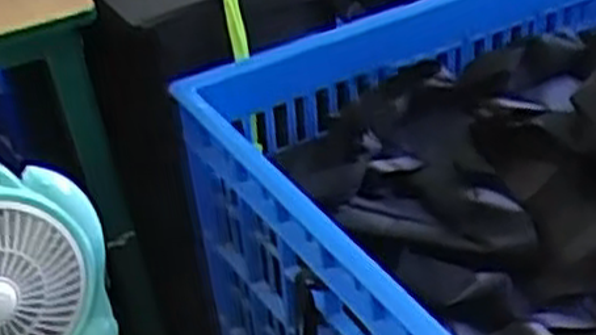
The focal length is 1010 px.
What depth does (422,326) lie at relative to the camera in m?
0.788

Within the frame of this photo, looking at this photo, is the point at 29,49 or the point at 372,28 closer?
the point at 29,49

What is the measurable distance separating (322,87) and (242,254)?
0.222 metres

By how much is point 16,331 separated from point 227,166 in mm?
277

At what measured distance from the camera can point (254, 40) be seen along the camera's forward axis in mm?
1229

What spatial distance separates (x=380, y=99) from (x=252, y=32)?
186 mm

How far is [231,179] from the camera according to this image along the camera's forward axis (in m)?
1.055

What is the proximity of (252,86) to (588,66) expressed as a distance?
1.378ft

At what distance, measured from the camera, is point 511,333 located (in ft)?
2.931

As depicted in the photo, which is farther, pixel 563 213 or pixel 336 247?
pixel 563 213

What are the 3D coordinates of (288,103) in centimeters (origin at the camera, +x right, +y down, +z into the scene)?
(-1.1, -7.3, 114.8)

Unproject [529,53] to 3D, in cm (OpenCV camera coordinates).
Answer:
(26.6, -13.1, 117.2)

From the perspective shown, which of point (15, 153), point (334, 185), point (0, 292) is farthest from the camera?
point (15, 153)

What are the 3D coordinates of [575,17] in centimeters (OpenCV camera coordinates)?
(37.5, -20.2, 138.5)

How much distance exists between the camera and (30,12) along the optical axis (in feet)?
3.193

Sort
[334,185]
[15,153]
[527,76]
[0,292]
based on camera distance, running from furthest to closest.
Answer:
[15,153]
[527,76]
[334,185]
[0,292]

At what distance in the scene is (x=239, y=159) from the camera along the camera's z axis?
3.389ft

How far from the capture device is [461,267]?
0.924m

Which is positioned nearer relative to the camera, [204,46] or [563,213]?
[563,213]

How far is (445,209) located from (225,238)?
10.27 inches

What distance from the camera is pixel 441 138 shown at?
1108 mm

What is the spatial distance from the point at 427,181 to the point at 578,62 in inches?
11.35

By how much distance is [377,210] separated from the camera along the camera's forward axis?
103.4 centimetres
